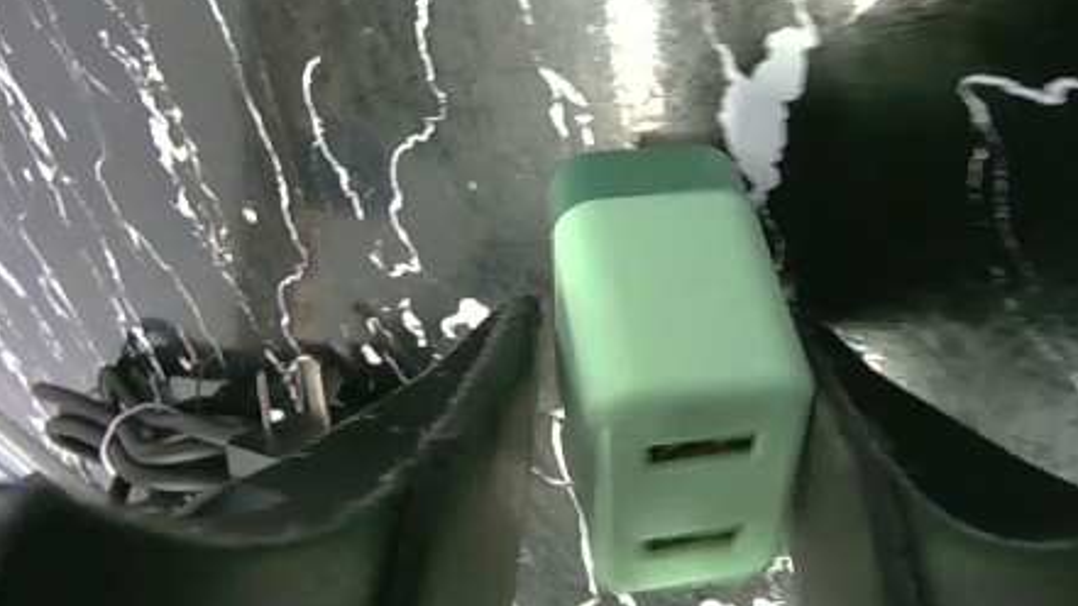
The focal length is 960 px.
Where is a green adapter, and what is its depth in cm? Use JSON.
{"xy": [688, 387], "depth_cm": 10.3}
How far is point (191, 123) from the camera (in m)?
0.25
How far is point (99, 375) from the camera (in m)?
0.40
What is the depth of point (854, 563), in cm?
9.0
